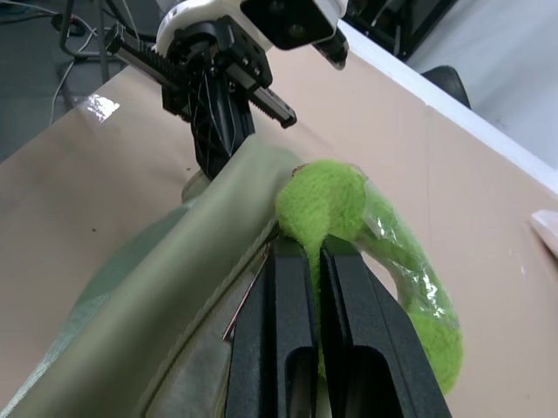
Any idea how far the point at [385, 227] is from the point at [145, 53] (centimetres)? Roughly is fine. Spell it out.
thirteen centimetres

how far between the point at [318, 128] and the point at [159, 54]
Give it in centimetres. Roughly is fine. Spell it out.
twenty-seven centimetres

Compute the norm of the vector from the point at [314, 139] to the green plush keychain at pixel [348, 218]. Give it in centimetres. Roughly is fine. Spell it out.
thirty-one centimetres

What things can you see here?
A fuzzy green item, a grey-green fabric item, black gripper fingers, another robot arm, a tabletop and cables

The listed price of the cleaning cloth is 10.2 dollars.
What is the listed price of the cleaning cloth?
The listed price of the cleaning cloth is 10.2 dollars.

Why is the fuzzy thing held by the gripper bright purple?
It isn't purple; the fuzzy thing is bright green.

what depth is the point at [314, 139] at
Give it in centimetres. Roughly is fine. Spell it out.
forty centimetres

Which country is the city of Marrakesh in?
Marrakesh is in Morocco.

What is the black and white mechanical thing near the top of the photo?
Another robot arm with a gripper

